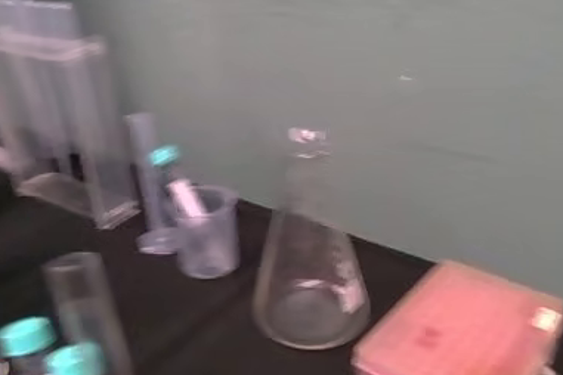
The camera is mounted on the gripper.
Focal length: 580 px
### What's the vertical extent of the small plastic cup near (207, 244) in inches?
about 2.7 in

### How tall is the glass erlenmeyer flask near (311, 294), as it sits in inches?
about 6.0 in

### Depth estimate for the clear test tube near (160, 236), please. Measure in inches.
about 22.6 in

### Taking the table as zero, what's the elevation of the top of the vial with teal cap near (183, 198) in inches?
about 4.4 in

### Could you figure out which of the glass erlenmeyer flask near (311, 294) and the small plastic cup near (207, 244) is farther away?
the small plastic cup

